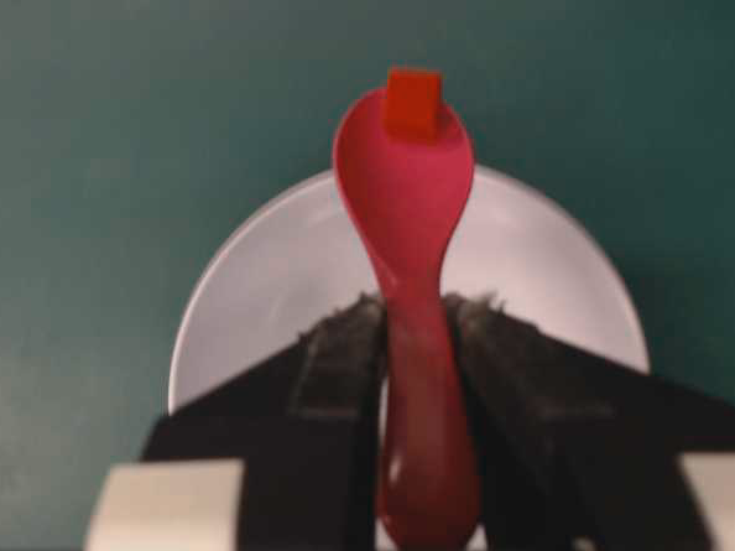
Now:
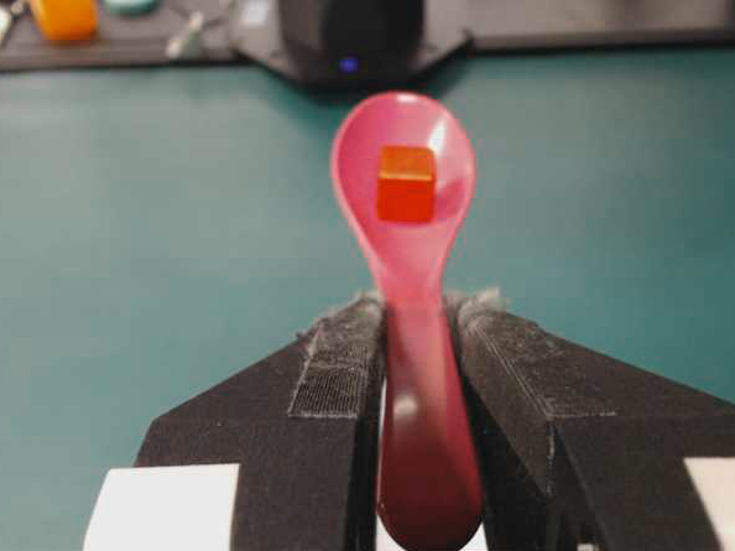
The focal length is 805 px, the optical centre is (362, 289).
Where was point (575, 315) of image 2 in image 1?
[588, 84]
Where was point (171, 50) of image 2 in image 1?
out of view
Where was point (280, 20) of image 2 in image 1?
out of view
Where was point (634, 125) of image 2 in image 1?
out of view
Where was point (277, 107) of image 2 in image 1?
out of view
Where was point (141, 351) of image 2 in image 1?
[42, 224]
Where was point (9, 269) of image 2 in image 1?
out of view
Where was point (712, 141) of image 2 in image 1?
out of view
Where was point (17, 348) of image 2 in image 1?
out of view
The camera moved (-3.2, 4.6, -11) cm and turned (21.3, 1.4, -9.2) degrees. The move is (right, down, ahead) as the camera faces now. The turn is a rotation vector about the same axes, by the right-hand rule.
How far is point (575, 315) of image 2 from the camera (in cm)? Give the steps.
In image 1: (588, 84)
Lens distortion: small
Without the rotation = (588, 84) rotated by (-21.3, -1.4, 9.2) degrees = (569, 423)
Shift in y = 423 - 315 = 108 px
Pixels from centre = 423 - 289 = 134 px
Depth = (focal length · move down - pixels from centre · move ahead) / shift = (805 · 4.6 - 134 · (-11)) / 108 = (3703 - (-1474)) / 108 = 5177 / 108 = 47.9 cm
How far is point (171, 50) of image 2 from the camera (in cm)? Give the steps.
In image 1: out of view, so can't triangulate
Estimated depth ≈ 66.7 cm
